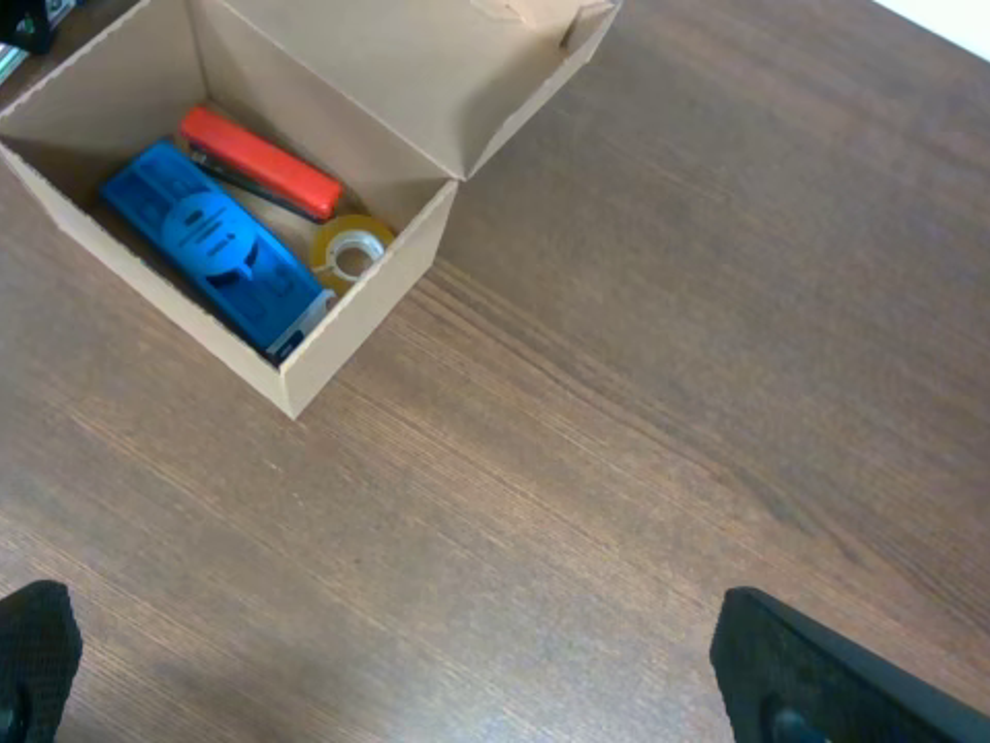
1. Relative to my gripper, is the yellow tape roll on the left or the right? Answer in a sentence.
That's left.
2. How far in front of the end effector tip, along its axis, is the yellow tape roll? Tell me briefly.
340 millimeters more.
